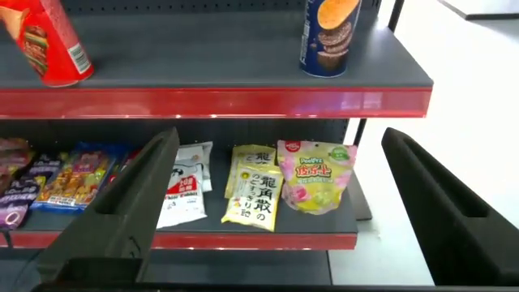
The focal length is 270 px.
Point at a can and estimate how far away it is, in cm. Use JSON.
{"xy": [332, 15], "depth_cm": 30.1}
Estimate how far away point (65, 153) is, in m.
0.845
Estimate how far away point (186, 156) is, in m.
0.775
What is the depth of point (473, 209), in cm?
8.2
